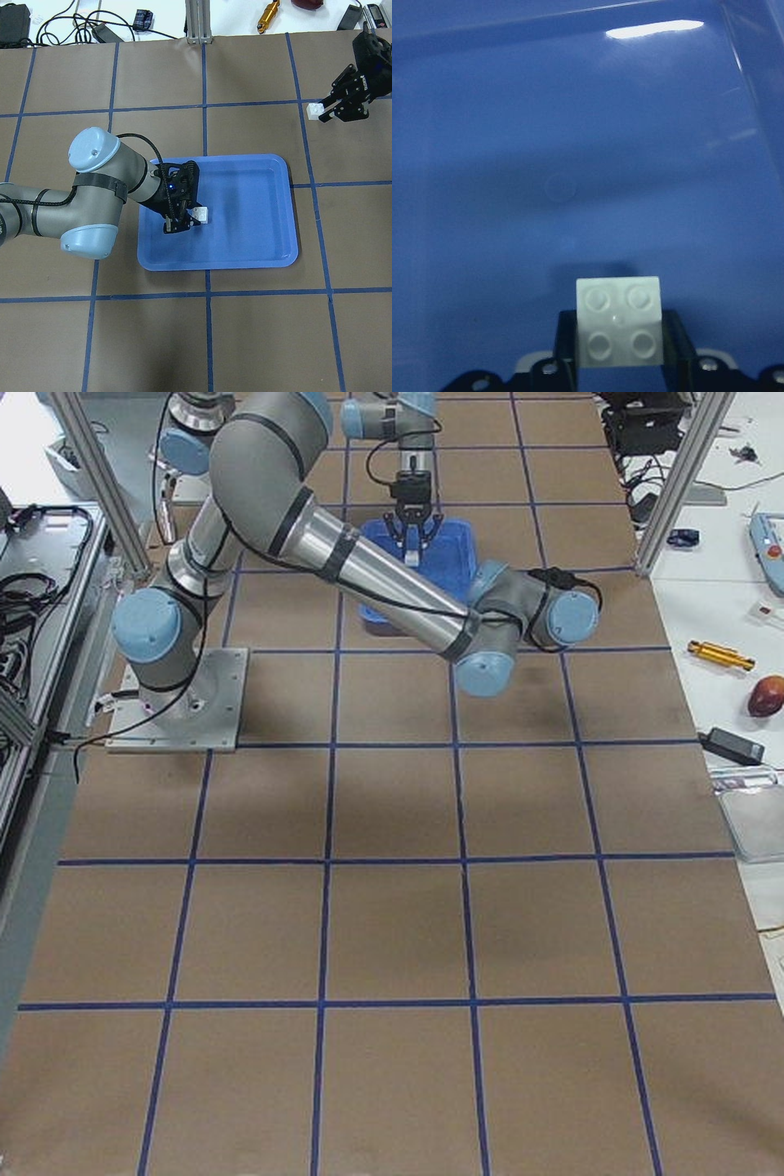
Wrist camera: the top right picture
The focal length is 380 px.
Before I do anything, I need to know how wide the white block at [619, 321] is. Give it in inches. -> 1.2 in
